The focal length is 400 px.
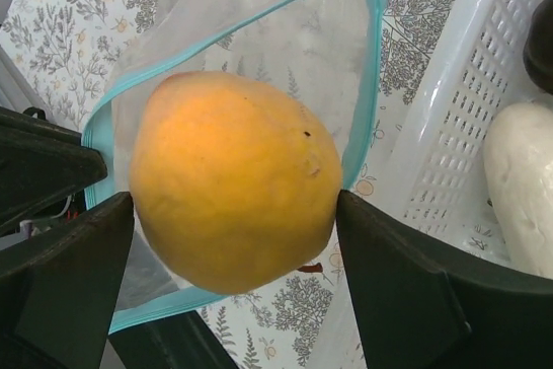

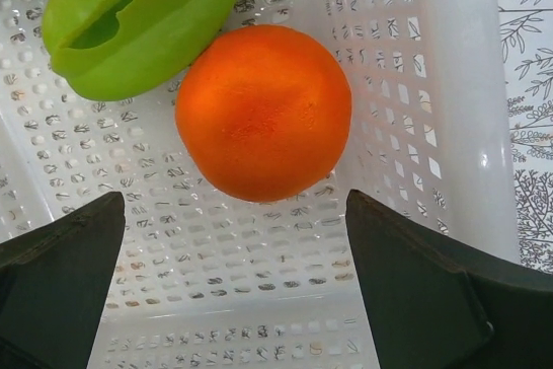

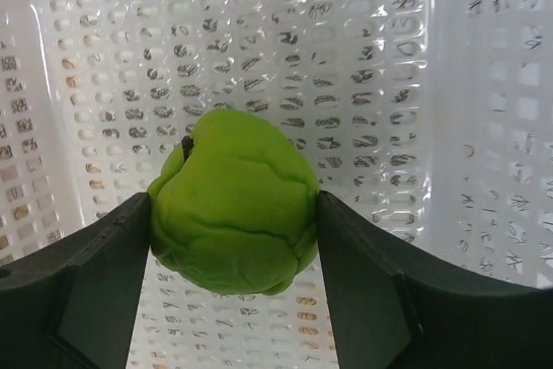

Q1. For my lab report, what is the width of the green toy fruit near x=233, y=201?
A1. approx. 57 millimetres

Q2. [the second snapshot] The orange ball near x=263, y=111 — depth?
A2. approx. 145 millimetres

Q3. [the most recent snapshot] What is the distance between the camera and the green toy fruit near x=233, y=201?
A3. approx. 130 millimetres

